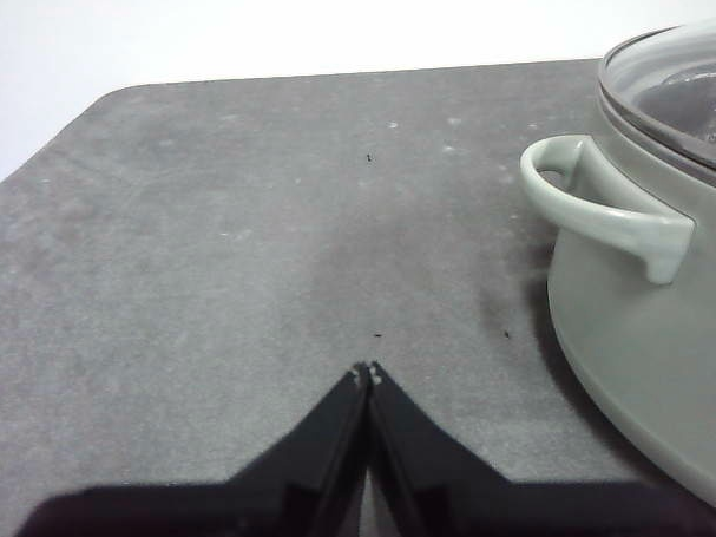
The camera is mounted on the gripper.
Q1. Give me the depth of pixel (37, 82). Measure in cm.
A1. 72.7 centimeters

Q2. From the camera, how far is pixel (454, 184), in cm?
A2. 45.0 centimeters

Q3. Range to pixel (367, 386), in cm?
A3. 11.5 centimeters

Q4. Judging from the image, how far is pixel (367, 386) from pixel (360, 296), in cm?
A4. 22.3 centimeters

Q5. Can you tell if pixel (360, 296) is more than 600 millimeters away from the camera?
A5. no

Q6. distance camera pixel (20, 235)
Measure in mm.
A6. 423 millimeters

